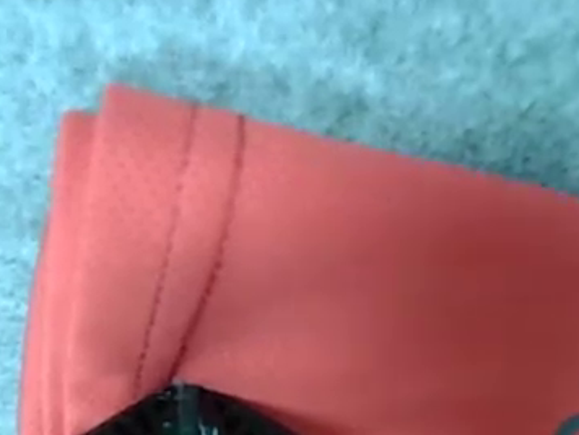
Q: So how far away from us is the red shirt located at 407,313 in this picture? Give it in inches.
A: roughly 4.0 in
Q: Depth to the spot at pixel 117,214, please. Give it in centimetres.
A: roughly 9.4 cm
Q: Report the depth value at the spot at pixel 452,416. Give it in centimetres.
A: roughly 11.0 cm
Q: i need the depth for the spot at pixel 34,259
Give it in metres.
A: roughly 0.102 m
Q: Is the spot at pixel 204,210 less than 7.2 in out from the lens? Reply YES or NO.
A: YES
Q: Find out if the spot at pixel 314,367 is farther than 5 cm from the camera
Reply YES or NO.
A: YES
